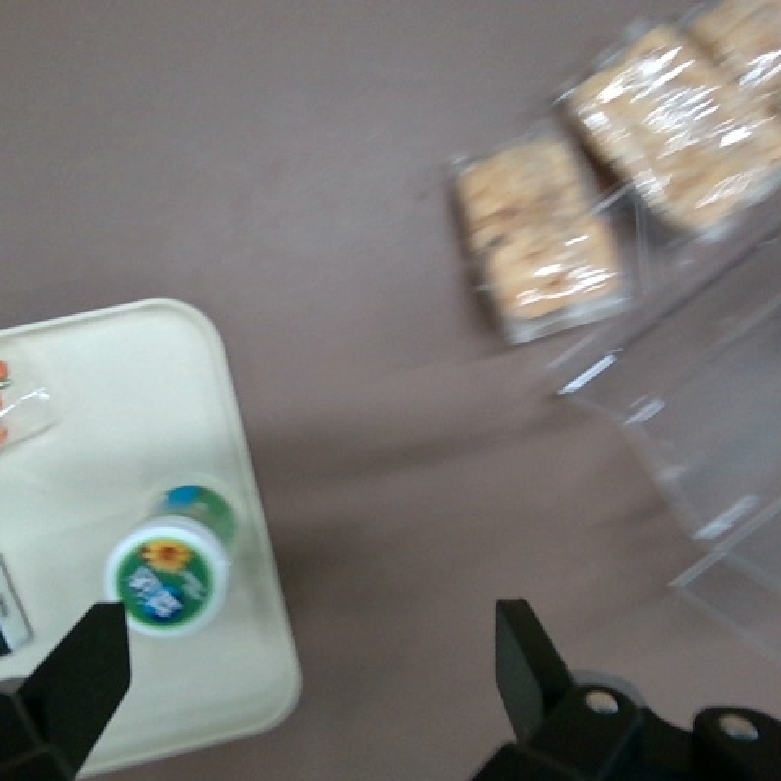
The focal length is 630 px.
Need to know: does aligning with the tray at (104, 440) require a leftward move of the jaws? Return a boolean.
Answer: True
Guess how far the tray at (104, 440) is from the lens. Report lengths in cm. Use a full sentence.
Answer: Looking through the camera, the tray at (104, 440) is about 36.1 cm away.
